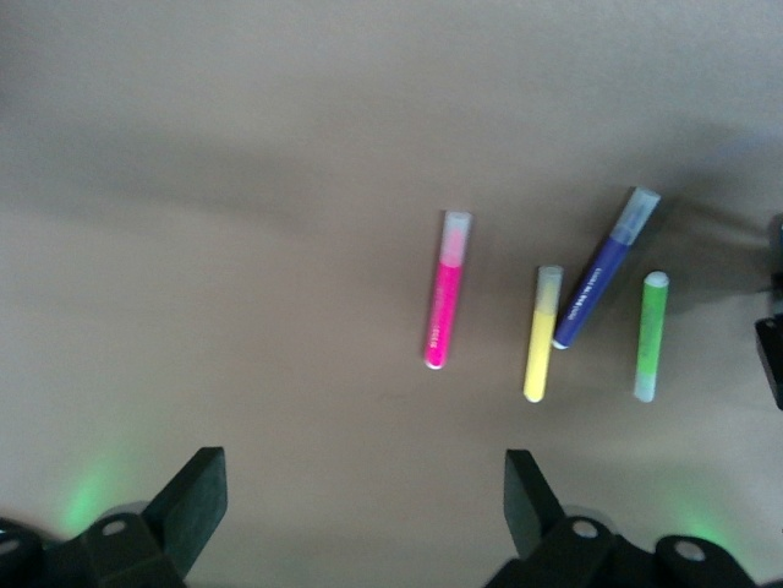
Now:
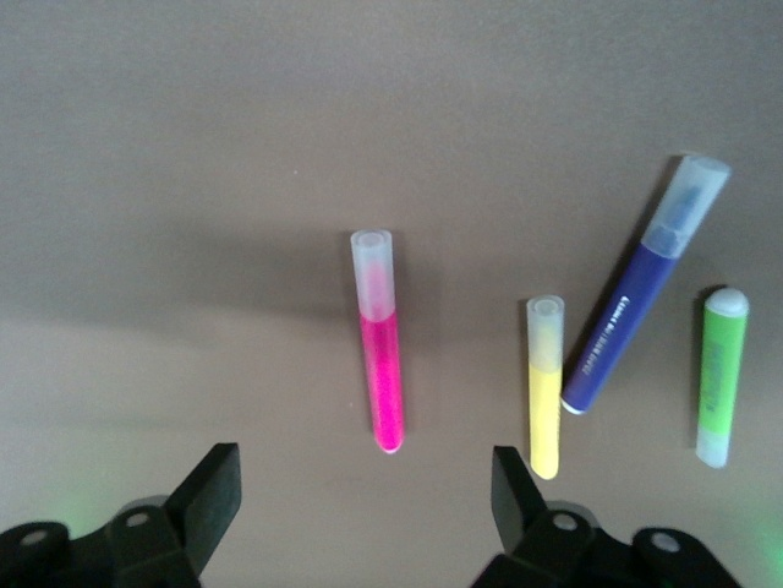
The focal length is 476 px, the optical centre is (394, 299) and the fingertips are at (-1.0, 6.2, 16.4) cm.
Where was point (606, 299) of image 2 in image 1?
[587, 271]
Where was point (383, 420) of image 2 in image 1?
[435, 342]
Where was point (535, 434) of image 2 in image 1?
[532, 361]
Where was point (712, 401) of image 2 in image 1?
[646, 349]
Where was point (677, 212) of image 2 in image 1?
[631, 218]
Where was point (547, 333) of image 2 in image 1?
[550, 288]
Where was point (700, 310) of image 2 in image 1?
[641, 282]
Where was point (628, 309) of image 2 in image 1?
[600, 276]
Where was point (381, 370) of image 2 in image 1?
[445, 301]
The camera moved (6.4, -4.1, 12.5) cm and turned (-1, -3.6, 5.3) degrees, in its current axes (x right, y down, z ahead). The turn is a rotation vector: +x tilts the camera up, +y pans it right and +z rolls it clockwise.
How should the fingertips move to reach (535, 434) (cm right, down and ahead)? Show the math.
Same point in image 1: (532, 361)
Lens distortion: small
With the camera's turn undone = (532, 361) rotated by (1, 3.6, -5.3) degrees = (570, 339)
Shift in y = 339 − 434 = -95 px
Pixels from centre = 339 − 299 = 40 px
Depth = (focal length × move down − pixels from centre × move ahead) ÷ shift = (476 × (-4.1) − 40 × 12.5) ÷ (-95) = (-1951.6 − 500) ÷ (-95) = -2451.6 ÷ (-95) = 25.8 cm
Right of the camera = (x − centre x) × depth ÷ focal length = (535 − 394) × 25.8 ÷ 476 = 7.6 cm
Down from the camera = (y − centre y) × depth ÷ focal length = (434 − 299) × 25.8 ÷ 476 = 7.3 cm
From the fingertips = (right, down, depth) − fingertips = (7.6, 7.3, 25.8) − (-1.0, 6.2, 16.4) = (8.6, 1.1, 9.4) cm
Between the fingers? no
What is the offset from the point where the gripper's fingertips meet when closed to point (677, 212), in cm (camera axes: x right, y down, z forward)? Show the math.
Same point in image 1: (631, 218)
Lens distortion: small
With the camera's turn undone = (631, 218) rotated by (1, 3.6, -5.3) degrees = (661, 183)
Shift in y = 183 − 212 = -29 px
Pixels from centre = 183 − 299 = -116 px
Depth = (focal length × move down − pixels from centre × move ahead) ÷ shift = (476 × (-4.1) − (-116) × 12.5) ÷ (-29) = (-1951.6 − (-1450)) ÷ (-29) = -501.6 ÷ (-29) = 17.3 cm
Right of the camera = (x − centre x) × depth ÷ focal length = (677 − 394) × 17.3 ÷ 476 = 10.3 cm
Down from the camera = (y − centre y) × depth ÷ focal length = (212 − 299) × 17.3 ÷ 476 = -3.2 cm
From the fingertips = (right, down, depth) − fingertips = (10.3, -3.2, 17.3) − (-1.0, 6.2, 16.4) = (11.3, -9.4, 0.9) cm
Between the fingers? no
